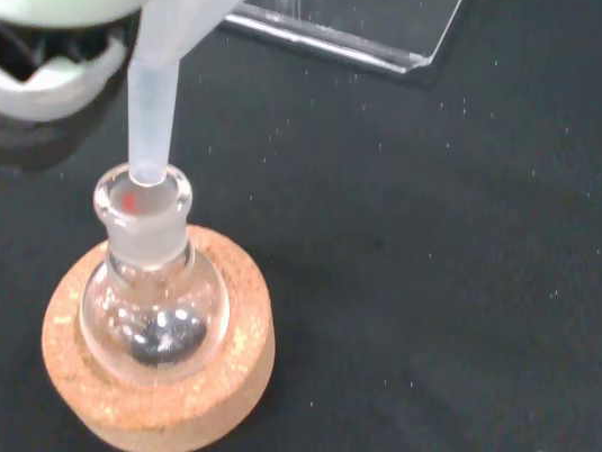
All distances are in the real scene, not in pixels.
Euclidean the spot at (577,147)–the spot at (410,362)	14 cm
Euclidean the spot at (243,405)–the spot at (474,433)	8 cm
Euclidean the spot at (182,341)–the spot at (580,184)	19 cm
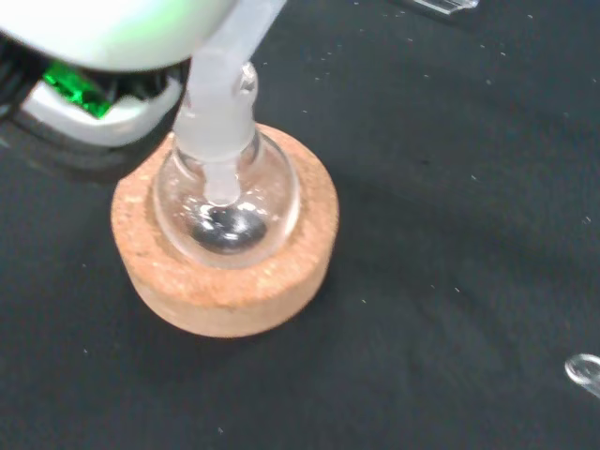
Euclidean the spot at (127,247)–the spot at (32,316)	5 cm
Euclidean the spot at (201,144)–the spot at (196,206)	3 cm
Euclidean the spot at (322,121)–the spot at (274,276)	10 cm
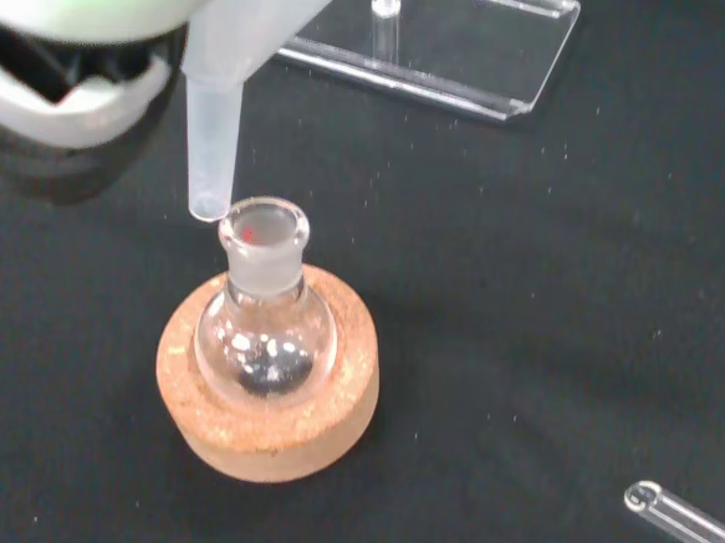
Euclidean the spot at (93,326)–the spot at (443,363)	14 cm
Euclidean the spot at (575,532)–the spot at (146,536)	15 cm
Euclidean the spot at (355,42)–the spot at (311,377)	22 cm
